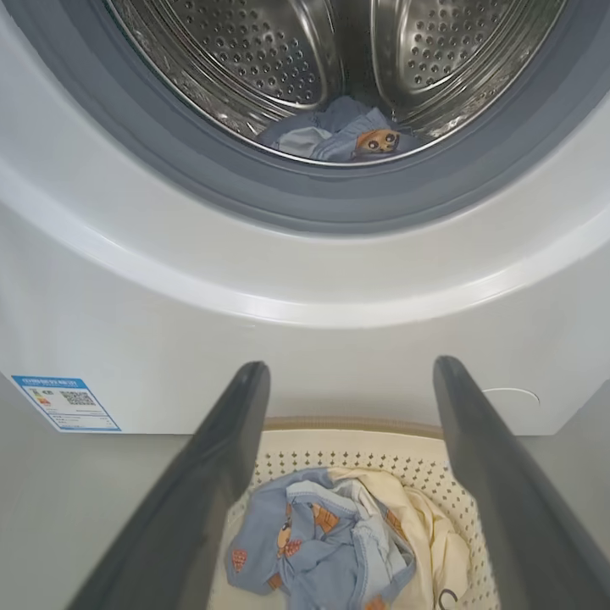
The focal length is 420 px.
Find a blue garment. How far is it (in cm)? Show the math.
Location: (319, 549)
Edge pixels: (246, 513), (408, 580)
Size in pixels = √((408 − 246)² + (580 − 513)²) = 175 px
Physical size ≈ 15.8 cm
Distance from the camera = focal length × physical size / size in pixels = 420 × 15.8 / 175 = 37.9 cm
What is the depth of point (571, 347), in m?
0.363
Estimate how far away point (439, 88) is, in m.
0.565
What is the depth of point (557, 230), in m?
0.285
